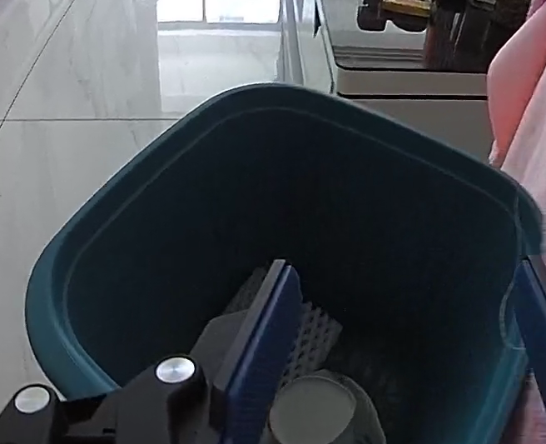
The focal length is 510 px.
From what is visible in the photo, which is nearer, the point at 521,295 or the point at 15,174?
the point at 521,295

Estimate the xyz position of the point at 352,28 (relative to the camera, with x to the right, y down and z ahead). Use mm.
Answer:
(131, -335, 839)

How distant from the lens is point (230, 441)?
74mm

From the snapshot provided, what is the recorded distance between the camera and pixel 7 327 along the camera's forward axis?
0.846 meters

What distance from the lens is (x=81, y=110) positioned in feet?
4.098

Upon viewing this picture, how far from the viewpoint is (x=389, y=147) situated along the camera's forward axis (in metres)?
0.253

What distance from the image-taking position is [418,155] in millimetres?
249

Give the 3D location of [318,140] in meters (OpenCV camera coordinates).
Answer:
(0.024, -0.043, 0.265)

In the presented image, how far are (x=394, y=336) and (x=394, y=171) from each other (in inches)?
4.49

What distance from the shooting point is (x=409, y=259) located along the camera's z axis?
0.926ft

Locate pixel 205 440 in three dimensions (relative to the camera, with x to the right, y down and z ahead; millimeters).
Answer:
(-12, 33, 73)

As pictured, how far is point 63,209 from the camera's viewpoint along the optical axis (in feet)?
3.397

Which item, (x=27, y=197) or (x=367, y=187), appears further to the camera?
(x=27, y=197)

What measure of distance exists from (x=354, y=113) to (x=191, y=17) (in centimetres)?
149.1

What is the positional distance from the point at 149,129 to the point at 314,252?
988mm

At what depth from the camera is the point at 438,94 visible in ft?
2.519

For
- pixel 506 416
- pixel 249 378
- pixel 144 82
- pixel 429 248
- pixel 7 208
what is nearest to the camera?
pixel 249 378

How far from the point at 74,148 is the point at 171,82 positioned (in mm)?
347

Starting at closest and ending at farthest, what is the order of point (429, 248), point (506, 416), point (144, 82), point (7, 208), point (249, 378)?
point (249, 378) < point (506, 416) < point (429, 248) < point (7, 208) < point (144, 82)

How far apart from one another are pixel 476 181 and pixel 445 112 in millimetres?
579

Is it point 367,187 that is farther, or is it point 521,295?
point 367,187

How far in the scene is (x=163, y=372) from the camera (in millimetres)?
82

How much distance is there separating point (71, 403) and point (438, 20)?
0.966m
